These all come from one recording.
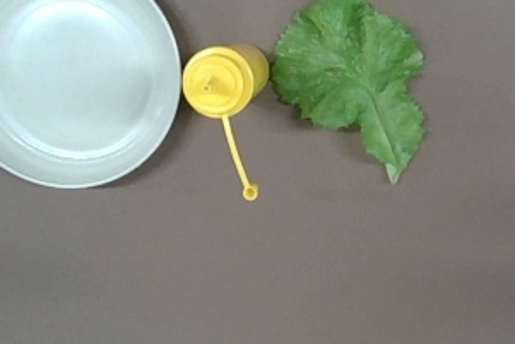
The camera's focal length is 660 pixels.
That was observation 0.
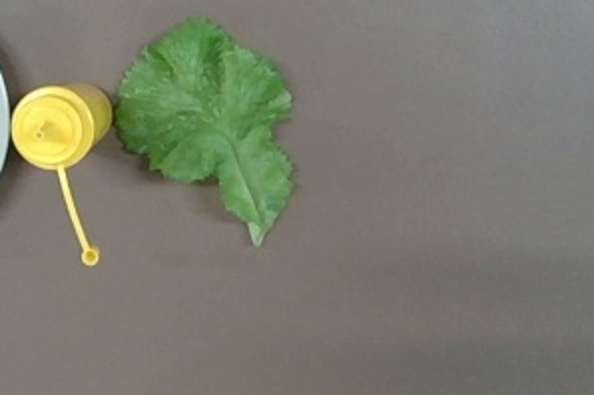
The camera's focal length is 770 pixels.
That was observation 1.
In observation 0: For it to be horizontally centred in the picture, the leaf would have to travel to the left.
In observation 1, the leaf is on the left.
